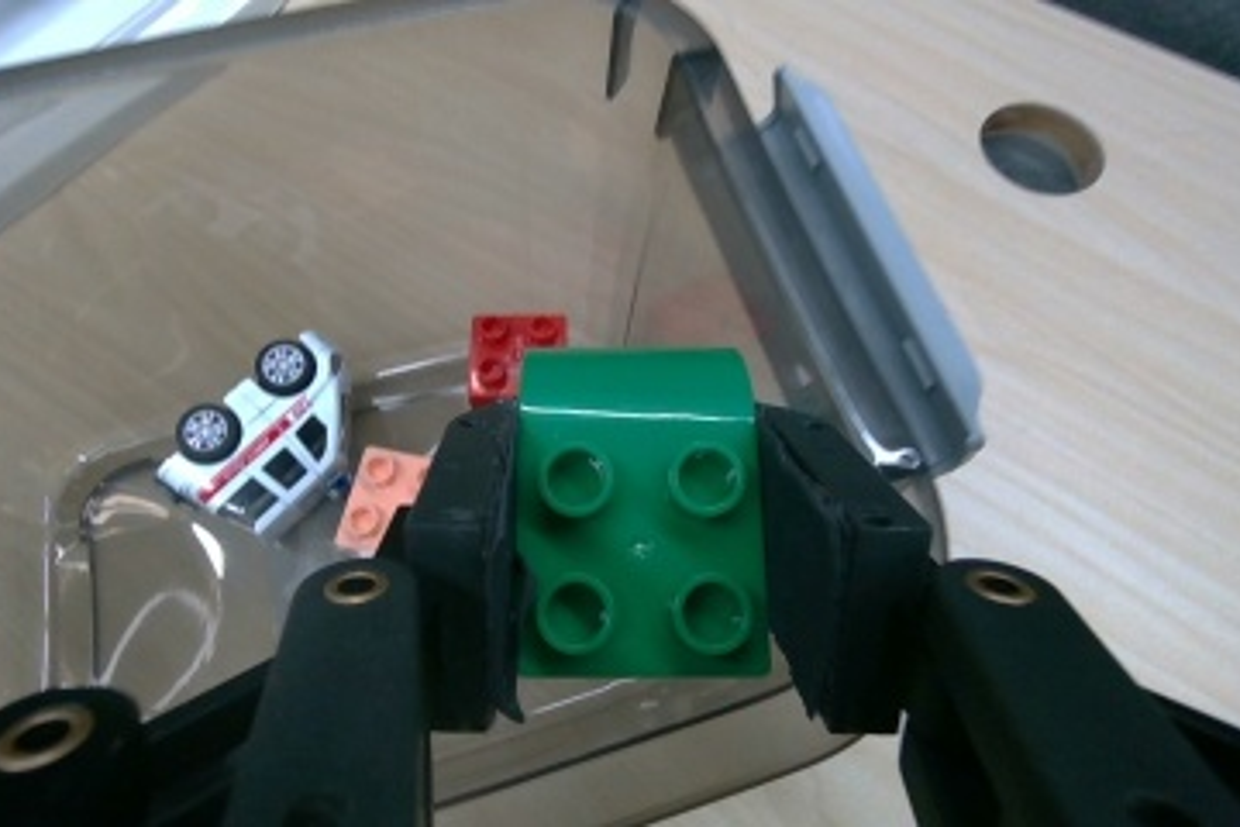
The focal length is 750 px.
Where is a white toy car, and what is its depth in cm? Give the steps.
Location: (260, 460)
Edge pixels: (198, 505), (347, 382)
Size in pixels = √((347 − 198)² + (505 − 382)²) = 193 px
Real size ≈ 5.3 cm
Depth = focal length × real size ÷ size in pixels = 750 × 5.3 ÷ 193 = 20.6 cm
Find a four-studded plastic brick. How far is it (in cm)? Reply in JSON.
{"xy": [504, 335], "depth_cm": 24.5}
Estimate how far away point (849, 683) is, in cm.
7.6
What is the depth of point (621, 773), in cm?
21.4
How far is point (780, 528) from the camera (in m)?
0.088
